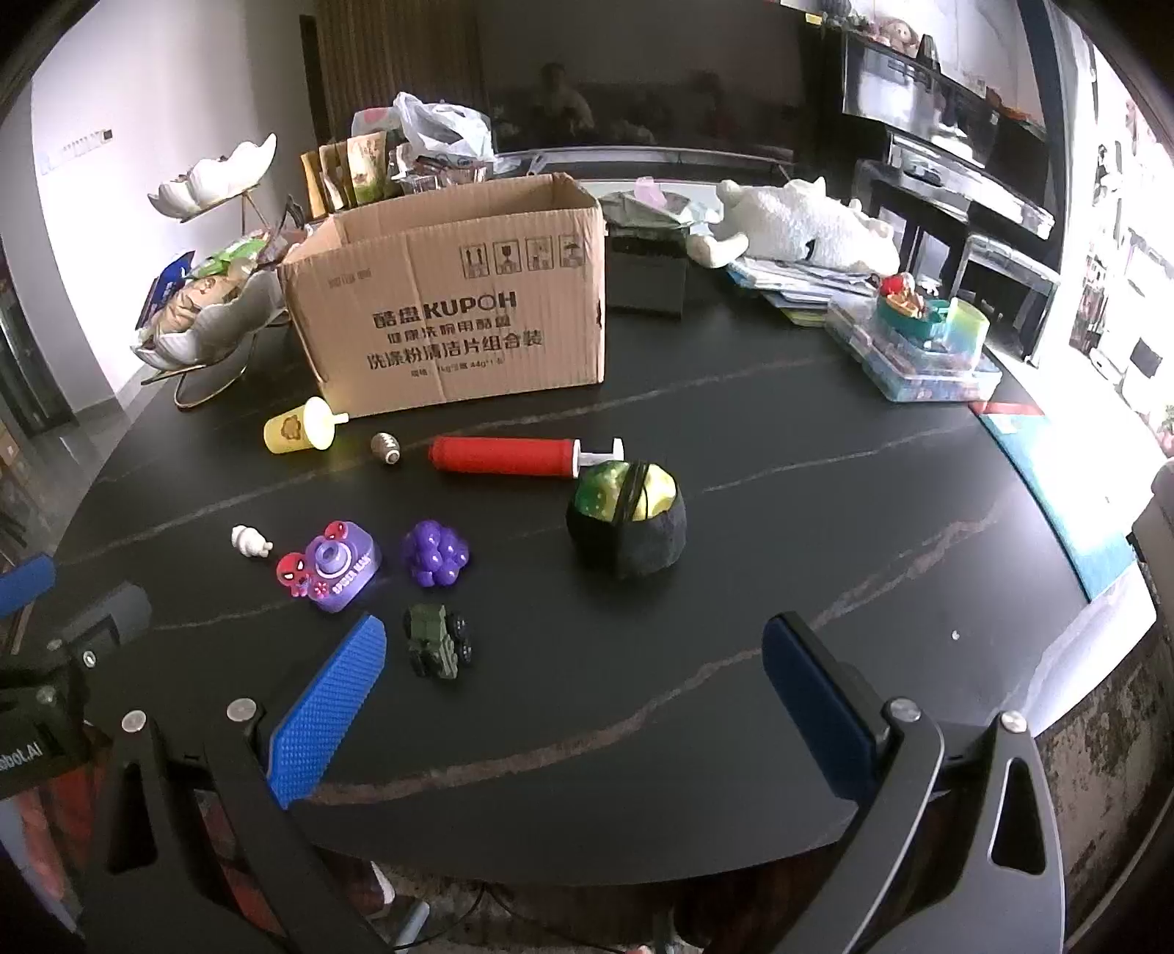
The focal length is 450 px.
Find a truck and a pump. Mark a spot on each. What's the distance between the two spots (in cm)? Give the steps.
Truck: at (439, 641), depth ~ 19.3 cm
Pump: at (507, 456), depth ~ 29.1 cm
Offset across the image ~ 9.2 cm
Depth offset = 29.1 - 19.3 = 9.8 cm
Distance = sqrt(offset across the image**2 + depth offset**2) = sqrt(9.2**2 + 9.8**2) = 13.4 cm
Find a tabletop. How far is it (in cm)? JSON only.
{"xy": [734, 588], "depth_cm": 23.9}
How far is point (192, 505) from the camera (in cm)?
29.7
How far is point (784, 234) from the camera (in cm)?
45.4
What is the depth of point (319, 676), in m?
0.078
